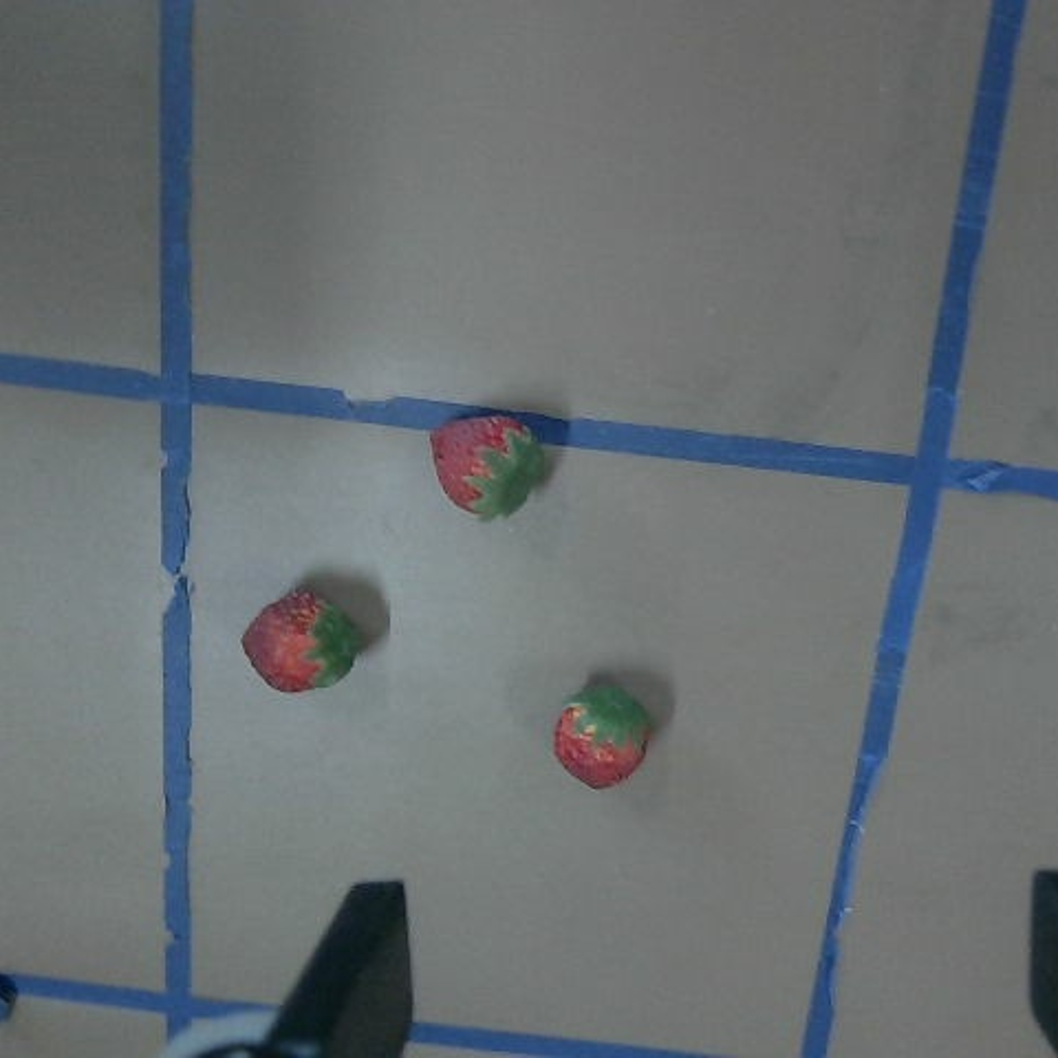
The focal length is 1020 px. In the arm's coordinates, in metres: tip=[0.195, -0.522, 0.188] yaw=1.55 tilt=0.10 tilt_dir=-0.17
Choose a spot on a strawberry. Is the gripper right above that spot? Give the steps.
Strawberry: at (303, 640)
Going straight down, the gripper lands at: (685, 595)
Gap right in the picture ≈ -0.120 m
Gap up in the picture ≈ -0.005 m
Picture right, in the arm's axes = (cos(yaw), sin(yaw)) = (cos(1.55), sin(1.55)) = (0.021, 1.000)
Picture up, in the arm's axes = (-sin(yaw), cos(yaw)) = (-1.000, 0.021)
Move = gap right · picture right + gap up · picture up = -0.120 · (0.021, 1.000) + (-0.005) · (-1.000, 0.021) = (0.002, -0.120) m
Target = tip + move = (0.195, -0.522) + (0.002, -0.120) = (0.197, -0.642) m
Distance to move = √(0.002² + (-0.120)²) = 0.120 m
Lined up (within 0.02 m)? 0.120 ≥ 0.02, so no
